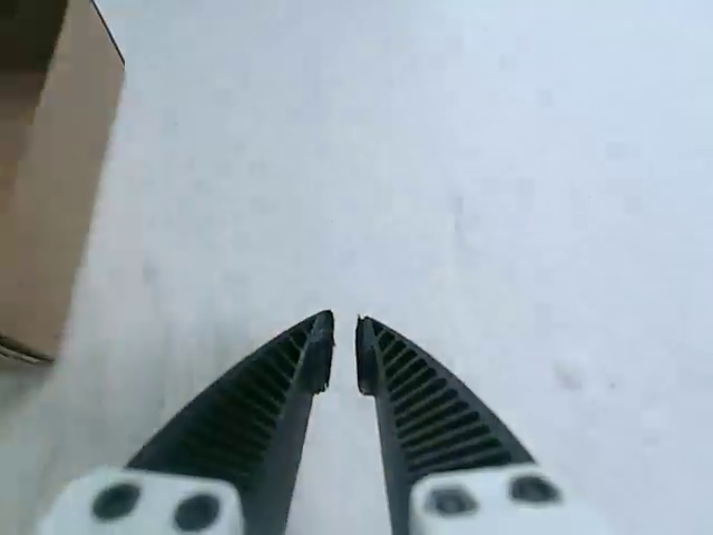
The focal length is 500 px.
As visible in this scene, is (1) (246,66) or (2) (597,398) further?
(1) (246,66)

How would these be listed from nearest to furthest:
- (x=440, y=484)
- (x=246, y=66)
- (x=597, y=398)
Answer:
(x=440, y=484), (x=597, y=398), (x=246, y=66)

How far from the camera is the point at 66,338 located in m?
0.19

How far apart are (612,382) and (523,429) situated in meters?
0.04

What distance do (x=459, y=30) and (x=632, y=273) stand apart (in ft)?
0.51

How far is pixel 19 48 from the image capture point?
0.23 m

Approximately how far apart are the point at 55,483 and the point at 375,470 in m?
0.11

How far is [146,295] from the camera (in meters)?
0.20

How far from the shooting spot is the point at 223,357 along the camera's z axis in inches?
7.47

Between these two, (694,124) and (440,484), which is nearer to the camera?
(440,484)

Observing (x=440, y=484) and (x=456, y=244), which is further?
(x=456, y=244)

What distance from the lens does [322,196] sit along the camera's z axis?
224 mm

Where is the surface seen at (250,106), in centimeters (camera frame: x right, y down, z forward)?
(-5.7, -7.8, 24.5)

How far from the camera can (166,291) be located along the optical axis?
0.658 feet

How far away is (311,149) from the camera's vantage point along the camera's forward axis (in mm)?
235

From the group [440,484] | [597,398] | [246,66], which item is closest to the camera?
[440,484]

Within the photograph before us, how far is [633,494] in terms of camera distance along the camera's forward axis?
175 millimetres

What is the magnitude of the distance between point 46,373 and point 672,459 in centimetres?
22.9

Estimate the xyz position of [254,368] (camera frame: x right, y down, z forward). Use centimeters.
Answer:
(-2.5, 2.2, 11.0)

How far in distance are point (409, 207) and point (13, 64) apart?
200mm

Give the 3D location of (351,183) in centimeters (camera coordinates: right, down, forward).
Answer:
(-0.7, -3.8, 22.7)

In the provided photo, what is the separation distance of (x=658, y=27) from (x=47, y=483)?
359 mm

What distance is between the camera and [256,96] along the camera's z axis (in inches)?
9.75
